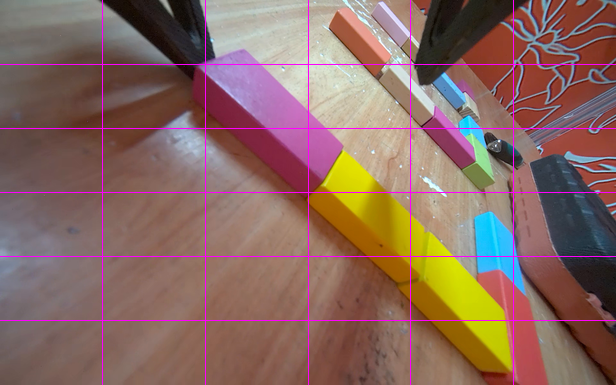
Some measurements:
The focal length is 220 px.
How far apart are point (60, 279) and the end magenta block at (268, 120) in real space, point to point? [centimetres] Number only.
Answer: 7.1
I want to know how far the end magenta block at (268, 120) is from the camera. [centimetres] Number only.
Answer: 8.6
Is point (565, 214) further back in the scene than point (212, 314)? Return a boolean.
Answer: True
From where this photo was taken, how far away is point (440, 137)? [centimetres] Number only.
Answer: 21.5
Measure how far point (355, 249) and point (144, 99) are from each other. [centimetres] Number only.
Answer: 10.1
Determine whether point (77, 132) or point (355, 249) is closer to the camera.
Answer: point (77, 132)
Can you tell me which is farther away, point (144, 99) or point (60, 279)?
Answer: point (144, 99)
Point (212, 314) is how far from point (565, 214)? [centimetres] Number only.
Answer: 27.6
